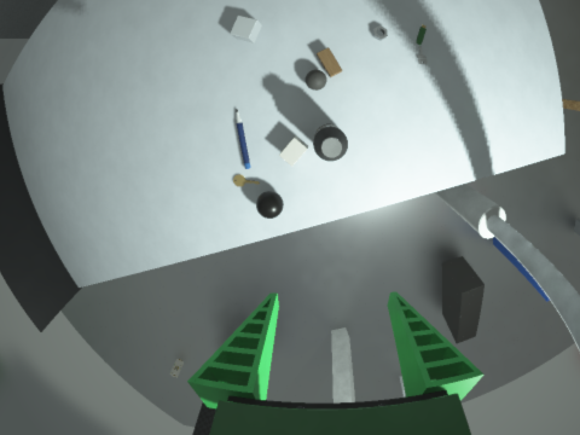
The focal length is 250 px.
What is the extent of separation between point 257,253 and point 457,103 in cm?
151.3

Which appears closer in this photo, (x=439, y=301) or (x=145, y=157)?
(x=145, y=157)

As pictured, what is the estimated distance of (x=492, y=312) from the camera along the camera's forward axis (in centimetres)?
177.6

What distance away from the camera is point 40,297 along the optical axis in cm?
60.4

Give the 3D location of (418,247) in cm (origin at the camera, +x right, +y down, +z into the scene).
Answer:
(87.8, 20.5, 157.2)

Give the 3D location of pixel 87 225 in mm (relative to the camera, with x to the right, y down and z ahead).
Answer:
(-665, 25, 648)

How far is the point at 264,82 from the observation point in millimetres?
443

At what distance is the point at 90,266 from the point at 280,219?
76.5 cm

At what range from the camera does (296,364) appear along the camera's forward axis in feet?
7.391

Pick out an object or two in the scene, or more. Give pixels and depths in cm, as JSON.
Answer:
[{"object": "ball", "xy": [270, 204], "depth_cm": 48.9}, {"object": "bottle", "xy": [330, 143], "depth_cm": 35.8}, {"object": "nut", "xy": [383, 30], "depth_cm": 36.3}, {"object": "marker", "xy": [243, 141], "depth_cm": 48.5}, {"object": "block", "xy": [294, 150], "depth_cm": 45.5}, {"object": "key", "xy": [242, 180], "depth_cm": 52.8}]

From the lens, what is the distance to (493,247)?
1.501 metres

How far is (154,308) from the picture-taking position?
2.158 metres

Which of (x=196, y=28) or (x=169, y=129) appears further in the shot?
(x=169, y=129)

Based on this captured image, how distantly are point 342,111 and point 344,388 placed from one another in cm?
170.9

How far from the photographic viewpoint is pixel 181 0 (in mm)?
373

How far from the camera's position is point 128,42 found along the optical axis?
41.7 centimetres

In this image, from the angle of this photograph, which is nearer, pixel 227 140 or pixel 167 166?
pixel 227 140

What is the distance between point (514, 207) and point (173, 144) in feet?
6.845
